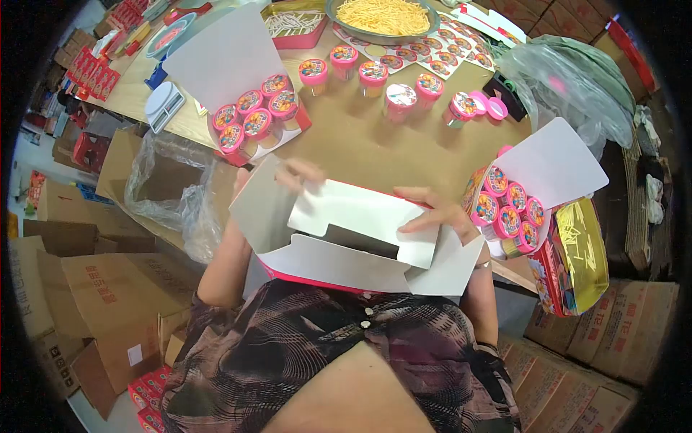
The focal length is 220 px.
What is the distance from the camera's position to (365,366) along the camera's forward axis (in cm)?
17.2

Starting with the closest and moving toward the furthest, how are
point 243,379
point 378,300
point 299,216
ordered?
point 243,379 → point 378,300 → point 299,216

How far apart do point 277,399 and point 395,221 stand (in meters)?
0.24

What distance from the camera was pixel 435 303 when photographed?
22.3cm

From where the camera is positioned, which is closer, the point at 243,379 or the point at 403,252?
the point at 243,379

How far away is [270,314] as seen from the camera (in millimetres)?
197

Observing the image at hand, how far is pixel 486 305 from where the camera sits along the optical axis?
279 millimetres

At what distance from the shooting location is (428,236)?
283mm

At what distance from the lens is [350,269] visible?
0.806ft

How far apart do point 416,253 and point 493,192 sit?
23.0cm

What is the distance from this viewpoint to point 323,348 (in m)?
0.18

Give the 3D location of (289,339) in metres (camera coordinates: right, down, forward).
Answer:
(-0.054, 0.106, 0.176)

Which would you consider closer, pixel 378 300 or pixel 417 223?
pixel 378 300

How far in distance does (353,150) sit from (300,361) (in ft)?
1.29

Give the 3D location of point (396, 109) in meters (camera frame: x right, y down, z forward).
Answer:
(0.093, -0.226, 0.396)

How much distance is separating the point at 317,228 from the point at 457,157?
38.2 cm

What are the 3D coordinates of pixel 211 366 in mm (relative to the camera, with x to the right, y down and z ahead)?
(-130, 136, 146)

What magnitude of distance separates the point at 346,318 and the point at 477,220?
0.29 meters

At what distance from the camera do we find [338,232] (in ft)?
0.88

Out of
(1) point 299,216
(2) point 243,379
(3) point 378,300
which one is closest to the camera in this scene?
(2) point 243,379

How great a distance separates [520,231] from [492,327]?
0.662ft

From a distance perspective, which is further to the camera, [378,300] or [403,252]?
[403,252]

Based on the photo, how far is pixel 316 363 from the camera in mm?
163
